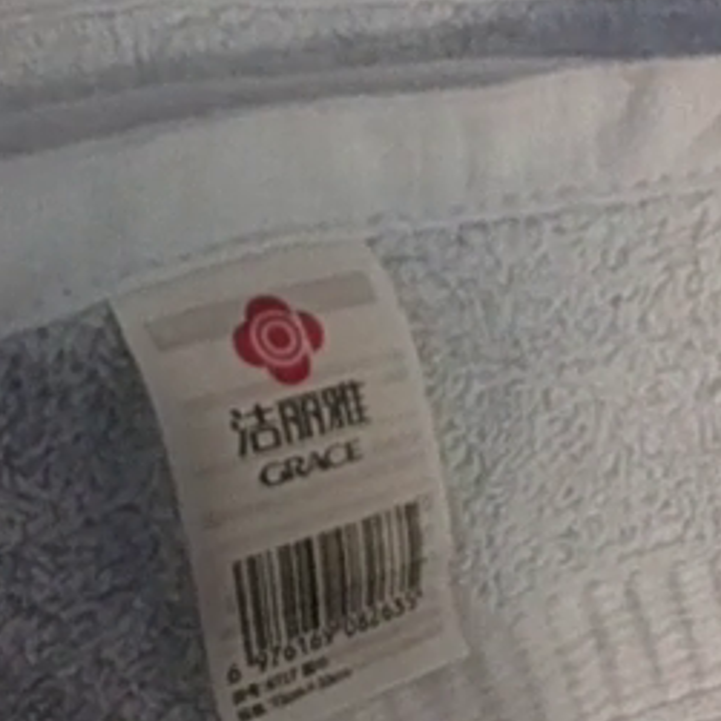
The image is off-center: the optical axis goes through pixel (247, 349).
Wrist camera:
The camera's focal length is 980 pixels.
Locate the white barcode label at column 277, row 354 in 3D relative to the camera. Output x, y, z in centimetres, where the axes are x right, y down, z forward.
[0.3, 0.1, 9.8]

